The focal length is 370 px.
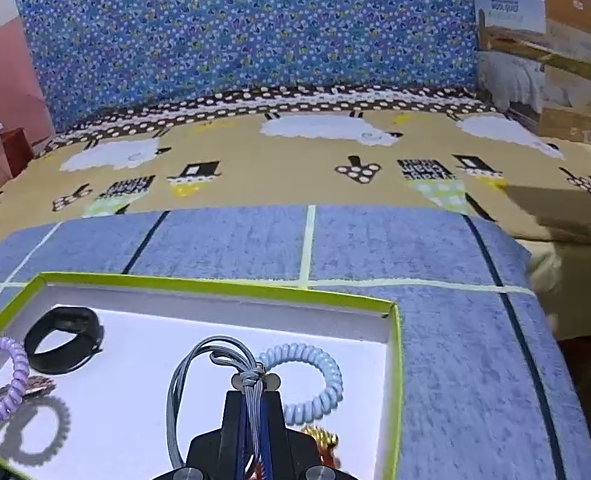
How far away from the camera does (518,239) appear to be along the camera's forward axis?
1.494 ft

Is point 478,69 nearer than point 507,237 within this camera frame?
No

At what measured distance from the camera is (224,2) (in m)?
1.104

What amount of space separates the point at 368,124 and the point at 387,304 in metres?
0.806

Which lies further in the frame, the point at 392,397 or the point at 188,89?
the point at 188,89

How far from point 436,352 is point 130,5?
1.436m

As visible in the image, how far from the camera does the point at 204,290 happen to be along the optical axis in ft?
0.776

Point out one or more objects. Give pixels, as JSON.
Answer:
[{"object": "grey cord", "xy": [174, 396]}]

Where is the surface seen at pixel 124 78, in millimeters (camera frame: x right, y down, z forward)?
(-616, -644, 1224)

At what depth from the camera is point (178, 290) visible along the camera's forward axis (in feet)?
0.790

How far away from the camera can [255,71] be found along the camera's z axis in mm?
1251

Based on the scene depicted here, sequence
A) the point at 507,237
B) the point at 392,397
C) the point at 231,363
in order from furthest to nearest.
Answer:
the point at 507,237, the point at 392,397, the point at 231,363

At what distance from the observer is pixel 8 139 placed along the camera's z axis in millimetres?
1050

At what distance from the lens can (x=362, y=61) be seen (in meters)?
1.235

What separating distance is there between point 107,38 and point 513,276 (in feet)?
4.765

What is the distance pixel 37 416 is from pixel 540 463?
0.989 feet

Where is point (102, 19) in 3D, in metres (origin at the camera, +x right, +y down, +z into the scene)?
(-0.668, -0.873, 1.084)

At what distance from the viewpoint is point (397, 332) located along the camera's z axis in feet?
0.626
